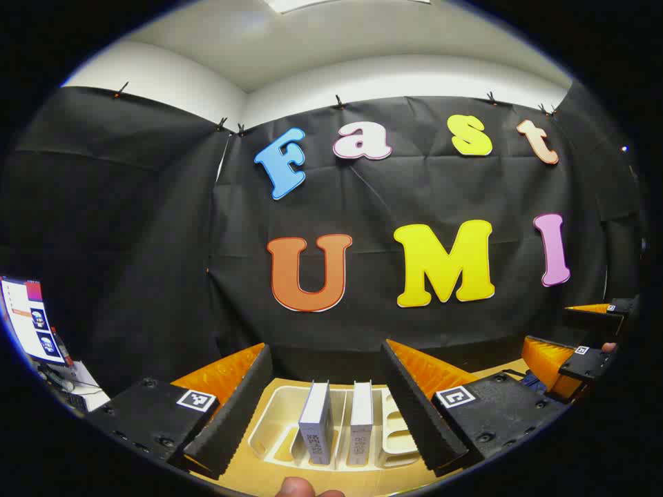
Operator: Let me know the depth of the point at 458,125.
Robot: 66 cm.
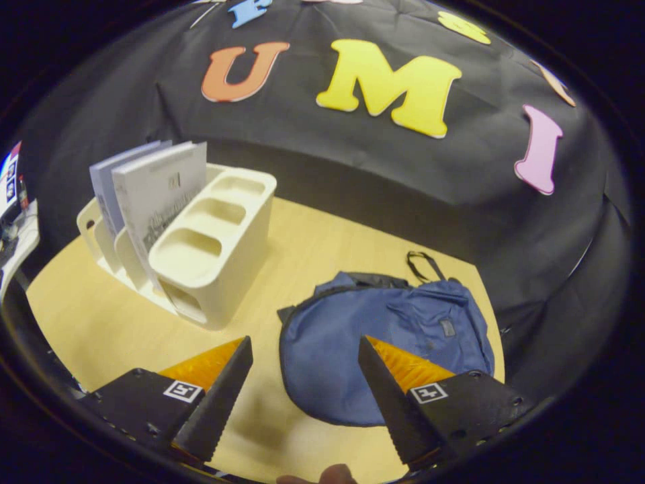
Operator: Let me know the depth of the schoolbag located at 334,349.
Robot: 30 cm.
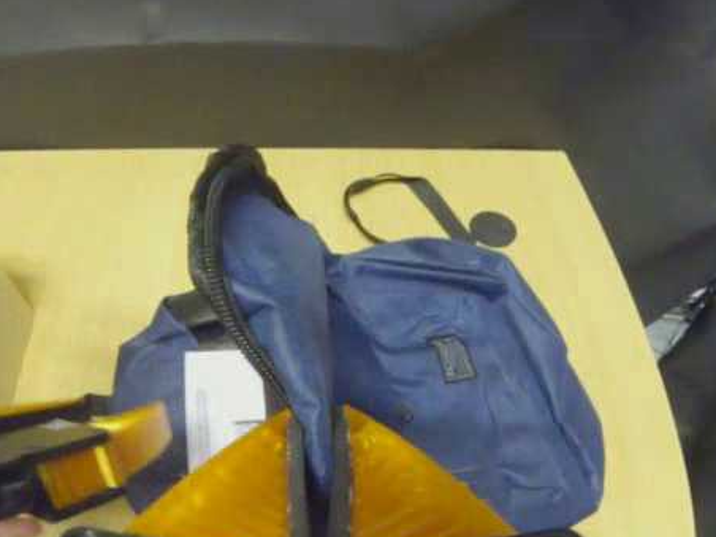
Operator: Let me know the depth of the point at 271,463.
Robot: 11 cm.
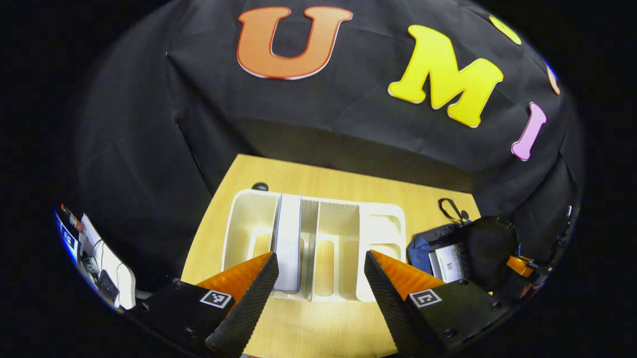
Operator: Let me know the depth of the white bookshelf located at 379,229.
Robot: 31 cm.
